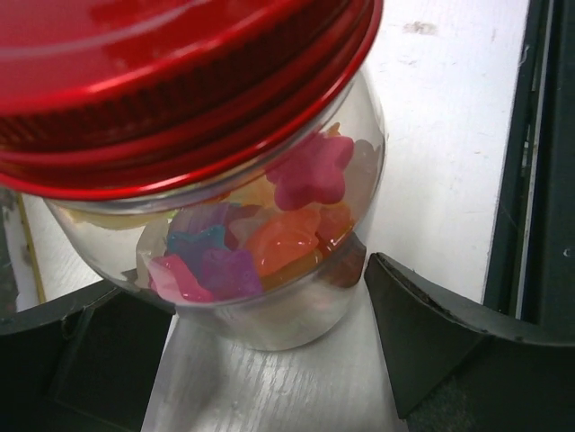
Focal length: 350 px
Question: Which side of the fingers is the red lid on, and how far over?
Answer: 0.6 in to the left

